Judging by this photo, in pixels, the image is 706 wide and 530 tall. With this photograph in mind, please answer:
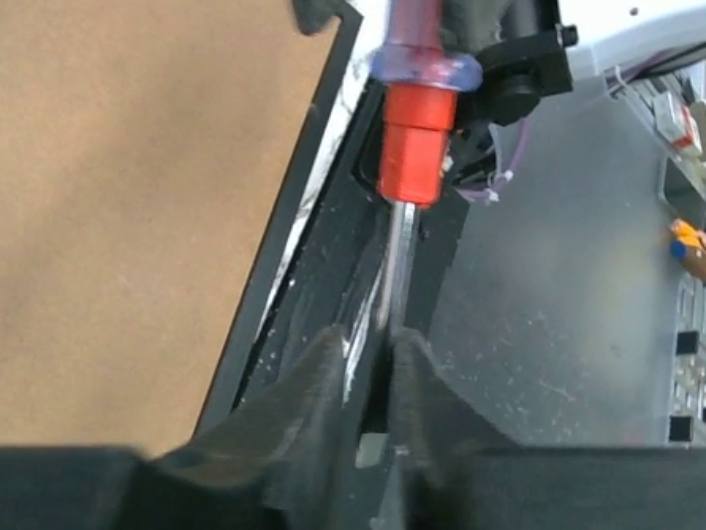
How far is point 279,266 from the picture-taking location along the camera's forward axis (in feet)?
1.321

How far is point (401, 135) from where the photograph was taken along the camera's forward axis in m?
0.116

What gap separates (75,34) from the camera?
0.337 m

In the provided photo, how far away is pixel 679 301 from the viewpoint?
2.479ft

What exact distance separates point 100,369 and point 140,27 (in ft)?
0.632

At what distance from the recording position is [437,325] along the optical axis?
48.0 cm

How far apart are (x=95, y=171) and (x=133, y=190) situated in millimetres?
21

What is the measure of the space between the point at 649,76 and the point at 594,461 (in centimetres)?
85.5

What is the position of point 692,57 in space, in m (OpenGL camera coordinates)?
(0.375, 0.229, -0.654)

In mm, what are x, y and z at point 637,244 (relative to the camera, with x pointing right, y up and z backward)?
(335, 24, -708)

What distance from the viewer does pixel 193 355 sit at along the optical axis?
346 mm

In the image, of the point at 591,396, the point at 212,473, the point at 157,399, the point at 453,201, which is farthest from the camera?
the point at 591,396

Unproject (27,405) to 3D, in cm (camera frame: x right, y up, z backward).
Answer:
(-14.8, -6.4, -29.2)

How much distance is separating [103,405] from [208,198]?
12.7 cm

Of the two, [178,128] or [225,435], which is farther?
[178,128]

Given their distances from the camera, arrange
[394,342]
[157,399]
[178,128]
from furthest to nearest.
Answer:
[178,128] → [157,399] → [394,342]

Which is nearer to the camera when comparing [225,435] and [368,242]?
[225,435]

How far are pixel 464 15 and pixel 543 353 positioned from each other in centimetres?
51.4

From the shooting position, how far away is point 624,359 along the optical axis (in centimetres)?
64.9

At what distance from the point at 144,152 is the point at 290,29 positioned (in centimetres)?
14.9

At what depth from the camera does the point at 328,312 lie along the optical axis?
42.0cm

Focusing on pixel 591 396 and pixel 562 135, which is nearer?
pixel 591 396

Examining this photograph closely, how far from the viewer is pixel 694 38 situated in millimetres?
362
